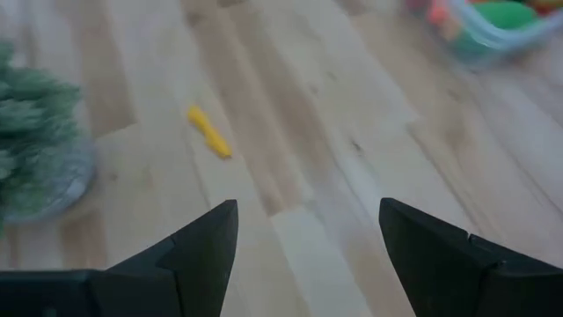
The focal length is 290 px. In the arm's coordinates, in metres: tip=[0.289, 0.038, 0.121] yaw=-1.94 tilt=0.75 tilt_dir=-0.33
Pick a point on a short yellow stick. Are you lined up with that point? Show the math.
Short yellow stick: at (209, 132)
Going straight down, the gripper lands at: (301, 247)
Gap right in the image: about -0.086 m
Gap up in the image: about 0.107 m
Image right, in the arm's axes = (cos(yaw), sin(yaw)) = (cos(-1.94), sin(-1.94)) = (-0.361, -0.933)
Image up, in the arm's axes = (-sin(yaw), cos(yaw)) = (0.933, -0.361)
Move = gap right * image right + gap up * image up = -0.086 * (-0.361, -0.933) + 0.107 * (0.933, -0.361) = (0.131, 0.042) m
Target = tip + move = (0.289, 0.038) + (0.131, 0.042) = (0.420, 0.080) m
Distance to move = sqrt(0.131^2 + 0.042^2) = 0.138 m
Lined up (within 0.02 m)? 0.138 >= 0.02, so no
